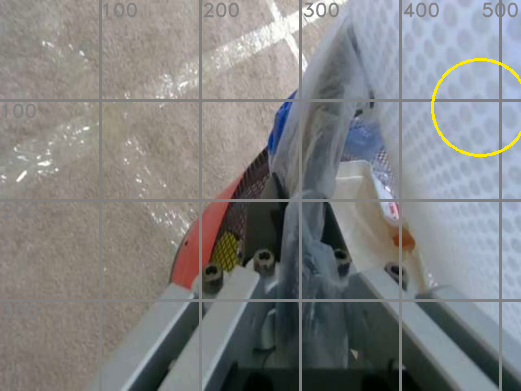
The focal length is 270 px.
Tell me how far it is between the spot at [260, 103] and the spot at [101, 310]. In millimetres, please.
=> 445 mm
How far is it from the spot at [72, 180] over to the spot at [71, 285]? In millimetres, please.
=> 104 mm
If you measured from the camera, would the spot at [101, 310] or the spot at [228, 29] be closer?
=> the spot at [101, 310]
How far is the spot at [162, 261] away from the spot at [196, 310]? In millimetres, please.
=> 341 mm
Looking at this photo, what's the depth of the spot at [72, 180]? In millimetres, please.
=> 352 mm
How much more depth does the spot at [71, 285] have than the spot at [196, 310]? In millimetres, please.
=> 240 mm
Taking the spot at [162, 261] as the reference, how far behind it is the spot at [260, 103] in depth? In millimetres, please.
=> 230 mm
